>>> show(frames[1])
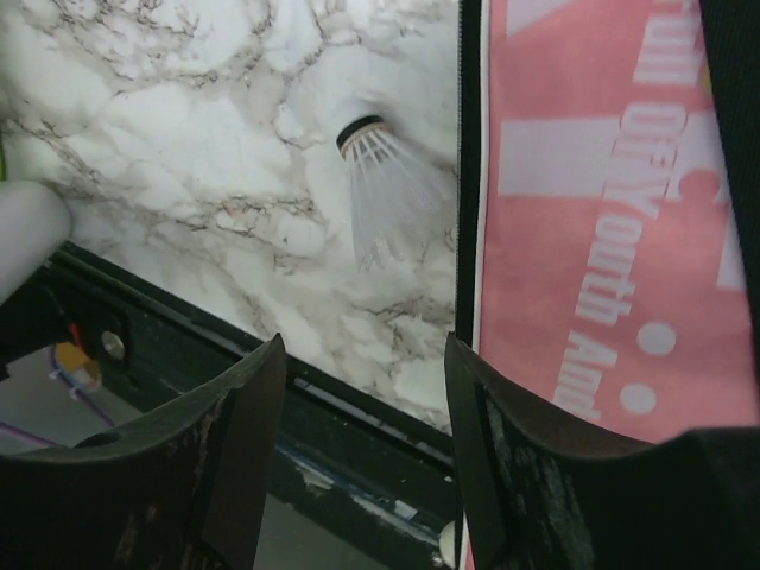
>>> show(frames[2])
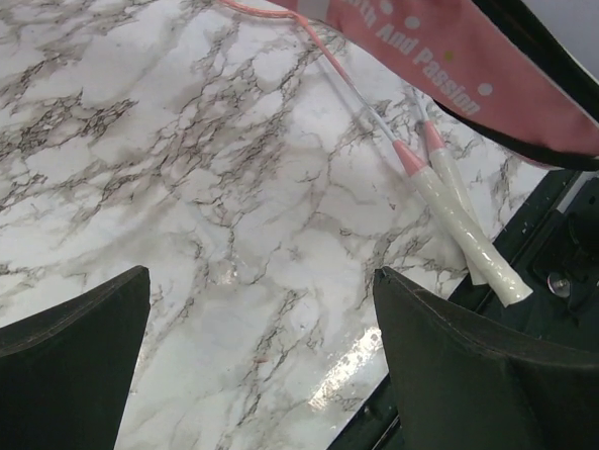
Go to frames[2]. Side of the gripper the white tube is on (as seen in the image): right
